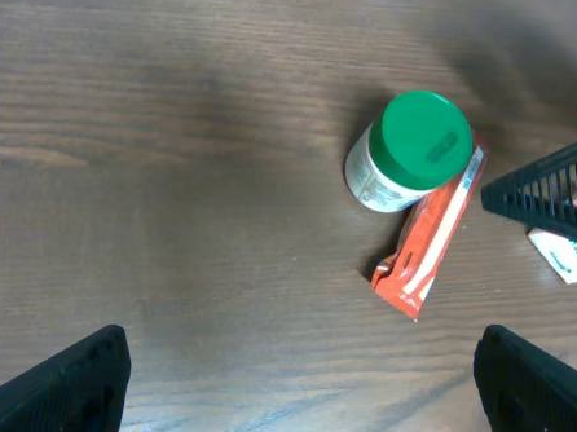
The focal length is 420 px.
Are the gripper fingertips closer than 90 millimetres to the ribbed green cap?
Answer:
No.
